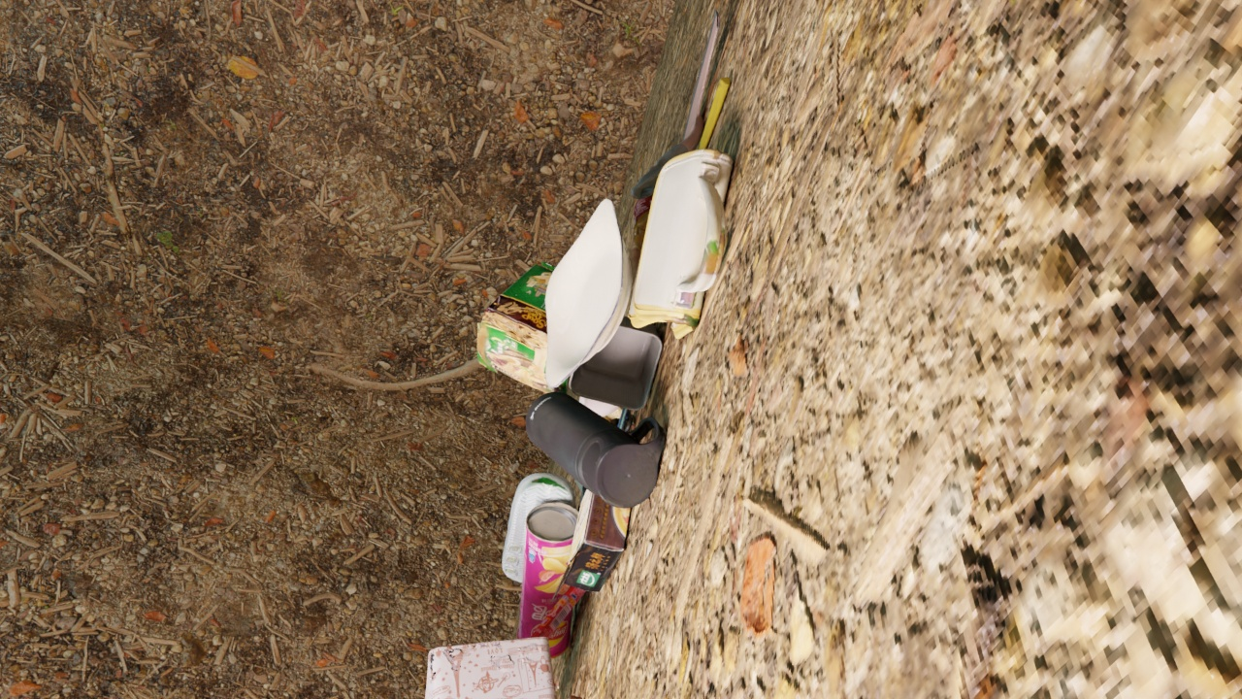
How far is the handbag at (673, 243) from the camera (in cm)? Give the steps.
Edges: (714, 149), (674, 336)
True span ≈ 17.1 cm
Span in the image = √((714 - 674)² + (336 - 149)²) = 191 px
Focal length ≈ 890 px
Distance = focal length × true span / span in the image = 890 × 17.1 / 191 = 79.7 cm
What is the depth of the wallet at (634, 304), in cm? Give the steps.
Edges: (643, 237), (639, 329)
True span ≈ 11.9 cm
Span in the image = √((643 - 639)² + (329 - 237)²) = 92 px
Distance = focal length × true span / span in the image = 890 × 11.9 / 92 = 115.1 cm
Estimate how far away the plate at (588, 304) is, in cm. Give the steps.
Edges: (608, 199), (549, 387)
True span ≈ 20.1 cm
Span in the image = √((608 - 549)² + (387 - 199)²) = 197 px
Distance = focal length × true span / span in the image = 890 × 20.1 / 197 = 90.8 cm
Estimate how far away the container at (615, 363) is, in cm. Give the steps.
Edges: (628, 317), (604, 402)
True span ≈ 10.3 cm
Span in the image = √((628 - 604)² + (402 - 317)²) = 88 px
Distance = focal length × true span / span in the image = 890 × 10.3 / 88 = 104.2 cm
